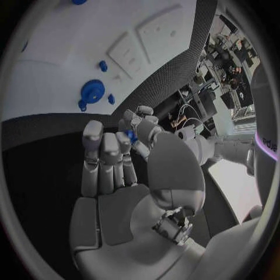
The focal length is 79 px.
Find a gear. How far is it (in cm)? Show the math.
Position in the image: (93, 90)
Edges: (92, 79), (92, 103)
Apparent size = 103 − 79 = 24 px
Physical size ≈ 4.9 cm
Depth = focal length × physical size / apparent size = 79 × 4.9 / 24 = 16.1 cm
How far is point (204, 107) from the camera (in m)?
0.932
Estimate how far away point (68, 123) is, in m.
0.200
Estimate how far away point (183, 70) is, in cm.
30.7
